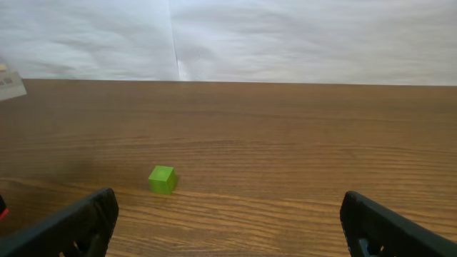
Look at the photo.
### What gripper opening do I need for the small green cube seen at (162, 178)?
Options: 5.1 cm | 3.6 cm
3.6 cm

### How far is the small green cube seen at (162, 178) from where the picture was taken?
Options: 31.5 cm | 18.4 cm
31.5 cm

